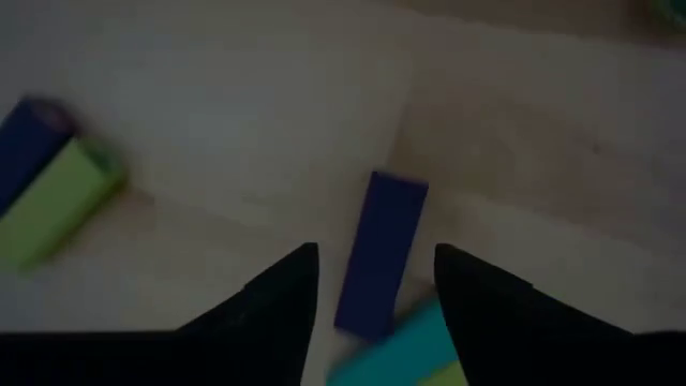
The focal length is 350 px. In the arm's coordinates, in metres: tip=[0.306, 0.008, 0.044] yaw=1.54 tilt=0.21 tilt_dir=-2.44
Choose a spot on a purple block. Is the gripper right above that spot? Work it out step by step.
Purple block: at (378, 254)
Going straight down, the gripper lands at: (384, 220)
Offset right in the picture: about -0.002 m
Offset up in the picture: about -0.015 m
Picture right, in the arm's axes = (cos(yaw), sin(yaw)) = (cos(1.54), sin(1.54)) = (0.031, 1.000)
Picture up, in the arm's axes = (-sin(yaw), cos(yaw)) = (-1.000, 0.031)
Move = offset right * picture right + offset up * picture up = -0.002 * (0.031, 1.000) + (-0.015) * (-1.000, 0.031) = (0.015, -0.002) m
Target = tip + move = (0.306, 0.008) + (0.015, -0.002) = (0.321, 0.006) m
Length of the move = sqrt(0.015^2 + (-0.002)^2) = 0.015 m
Lined up (within 0.02 m)? 0.015 < 0.02, so yes
